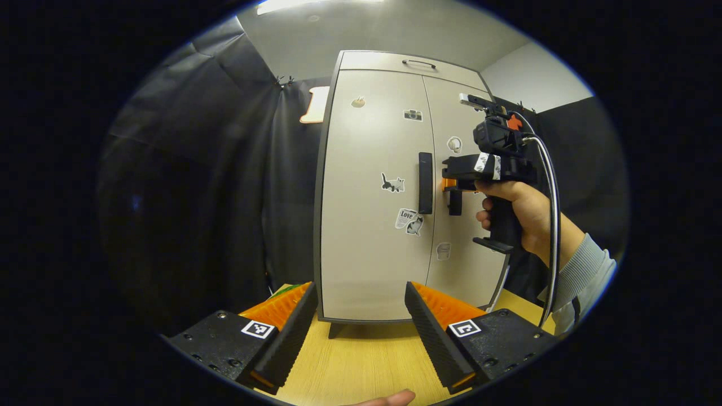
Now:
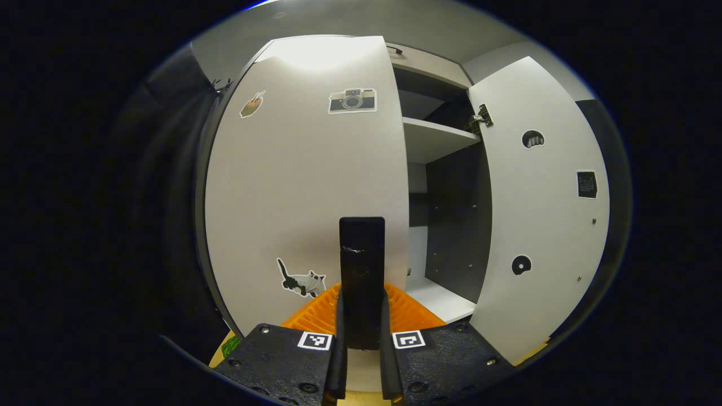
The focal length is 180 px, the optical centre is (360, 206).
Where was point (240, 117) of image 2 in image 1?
[348, 105]
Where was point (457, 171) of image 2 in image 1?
hidden
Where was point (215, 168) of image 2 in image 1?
[335, 130]
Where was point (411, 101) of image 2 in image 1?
hidden
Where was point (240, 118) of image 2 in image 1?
[348, 106]
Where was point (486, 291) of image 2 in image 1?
hidden
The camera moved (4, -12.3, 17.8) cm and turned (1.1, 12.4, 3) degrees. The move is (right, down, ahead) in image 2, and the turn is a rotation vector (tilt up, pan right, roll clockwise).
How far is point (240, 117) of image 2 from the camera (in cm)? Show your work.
Same point in image 1: (348, 105)
Lens distortion: too large to triangulate
Estimated depth: about 17.3 cm
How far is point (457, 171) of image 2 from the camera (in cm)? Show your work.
Same point in image 1: hidden, so can't triangulate
Estimated depth: about 38.6 cm
